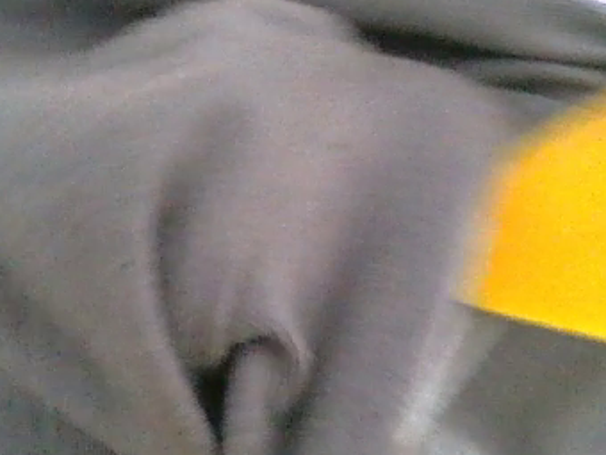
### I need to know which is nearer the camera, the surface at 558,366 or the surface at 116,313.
surface at 116,313

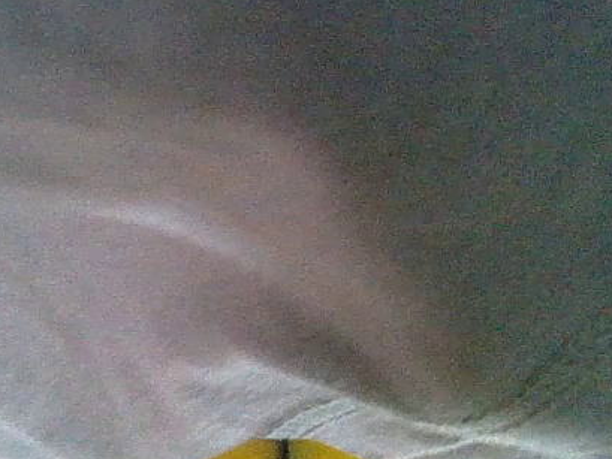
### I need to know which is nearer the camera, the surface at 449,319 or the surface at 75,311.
surface at 449,319

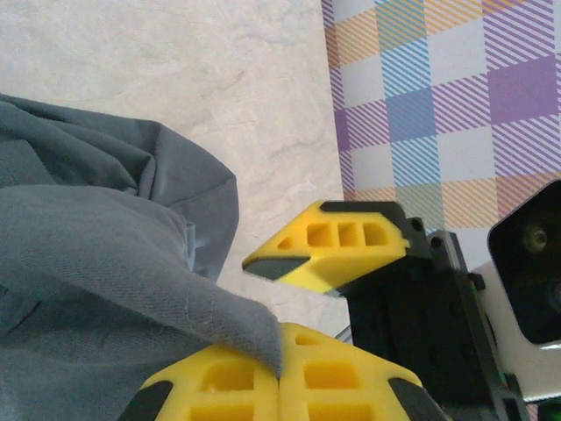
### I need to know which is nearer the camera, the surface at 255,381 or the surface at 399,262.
surface at 255,381

